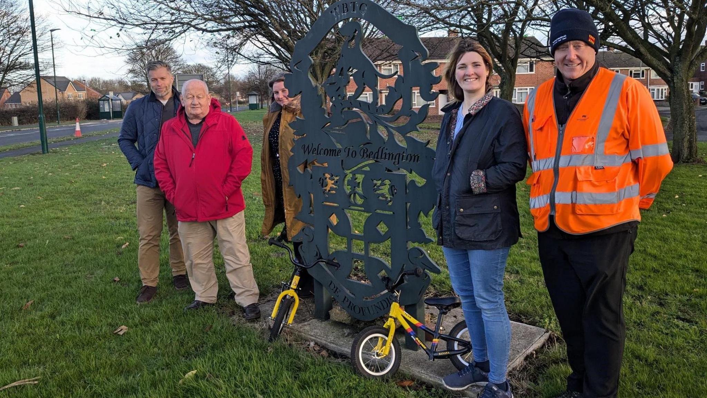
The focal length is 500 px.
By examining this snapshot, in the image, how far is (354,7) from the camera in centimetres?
339

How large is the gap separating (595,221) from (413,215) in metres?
1.20

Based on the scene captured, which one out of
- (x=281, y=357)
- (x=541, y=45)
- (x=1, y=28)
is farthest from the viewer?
(x=1, y=28)

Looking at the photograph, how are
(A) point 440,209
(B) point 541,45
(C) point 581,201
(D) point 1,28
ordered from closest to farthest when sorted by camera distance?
(C) point 581,201, (A) point 440,209, (B) point 541,45, (D) point 1,28

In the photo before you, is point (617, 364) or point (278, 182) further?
point (278, 182)

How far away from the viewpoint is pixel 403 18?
37.3ft

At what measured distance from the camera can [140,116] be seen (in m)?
4.54

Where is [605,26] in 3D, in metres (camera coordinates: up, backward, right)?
(4.28, -12.49, 6.27)

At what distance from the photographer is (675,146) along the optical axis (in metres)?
11.9

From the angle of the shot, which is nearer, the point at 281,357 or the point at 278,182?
the point at 281,357

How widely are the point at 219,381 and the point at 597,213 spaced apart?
235 centimetres

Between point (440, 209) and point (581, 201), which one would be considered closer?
point (581, 201)

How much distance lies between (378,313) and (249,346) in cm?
95

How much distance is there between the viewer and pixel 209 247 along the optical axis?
4.28m

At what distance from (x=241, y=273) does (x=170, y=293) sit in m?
0.97

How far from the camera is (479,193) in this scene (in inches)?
102

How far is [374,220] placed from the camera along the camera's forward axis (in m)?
3.47

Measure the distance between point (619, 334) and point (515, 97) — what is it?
148 ft

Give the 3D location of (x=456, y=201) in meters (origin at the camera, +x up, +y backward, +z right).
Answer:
(-0.01, -2.68, 0.55)

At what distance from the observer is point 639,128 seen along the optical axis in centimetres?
224

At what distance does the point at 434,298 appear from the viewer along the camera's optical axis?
3021 millimetres

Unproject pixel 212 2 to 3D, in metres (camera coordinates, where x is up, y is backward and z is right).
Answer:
(5.32, -13.62, -3.82)

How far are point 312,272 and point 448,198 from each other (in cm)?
153
